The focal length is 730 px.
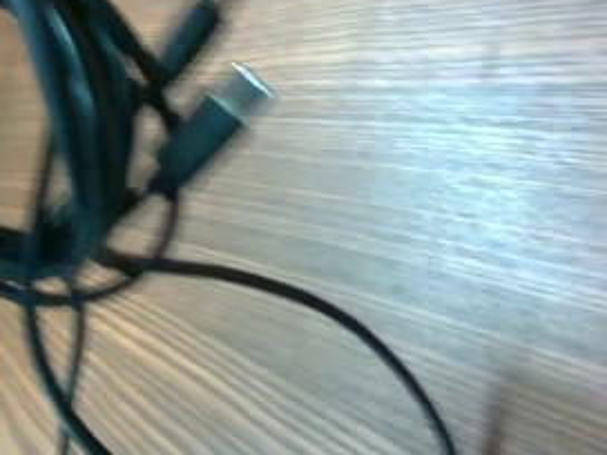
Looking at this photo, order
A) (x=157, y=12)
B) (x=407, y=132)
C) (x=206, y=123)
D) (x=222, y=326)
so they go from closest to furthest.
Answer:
(x=206, y=123)
(x=407, y=132)
(x=222, y=326)
(x=157, y=12)

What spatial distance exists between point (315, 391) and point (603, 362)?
103mm

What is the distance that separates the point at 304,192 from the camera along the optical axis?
31.1 centimetres

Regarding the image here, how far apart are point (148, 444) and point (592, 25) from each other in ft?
0.83

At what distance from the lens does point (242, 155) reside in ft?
1.13

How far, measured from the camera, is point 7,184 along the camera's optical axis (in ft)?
1.78

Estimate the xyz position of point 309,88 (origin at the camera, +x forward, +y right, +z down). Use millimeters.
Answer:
(323, 1, -60)

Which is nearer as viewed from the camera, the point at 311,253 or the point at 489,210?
the point at 489,210

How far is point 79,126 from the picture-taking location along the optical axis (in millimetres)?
109

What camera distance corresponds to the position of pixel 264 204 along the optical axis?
1.073ft

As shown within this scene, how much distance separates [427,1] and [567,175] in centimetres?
9.2

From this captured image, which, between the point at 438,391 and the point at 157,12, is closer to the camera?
the point at 438,391

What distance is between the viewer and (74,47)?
0.347 feet

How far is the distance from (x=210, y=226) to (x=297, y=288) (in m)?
0.07

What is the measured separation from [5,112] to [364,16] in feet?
1.27

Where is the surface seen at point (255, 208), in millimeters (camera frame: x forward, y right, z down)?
(330, -22, -9)

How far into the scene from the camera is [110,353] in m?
0.39

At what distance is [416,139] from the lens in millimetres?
278

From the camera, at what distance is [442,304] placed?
10.04 inches

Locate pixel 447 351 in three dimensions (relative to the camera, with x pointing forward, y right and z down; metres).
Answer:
(0.251, 0.045, 0.040)

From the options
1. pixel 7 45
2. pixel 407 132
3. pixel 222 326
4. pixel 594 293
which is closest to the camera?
pixel 594 293

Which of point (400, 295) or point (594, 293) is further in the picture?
point (400, 295)

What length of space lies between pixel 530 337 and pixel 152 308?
196 mm
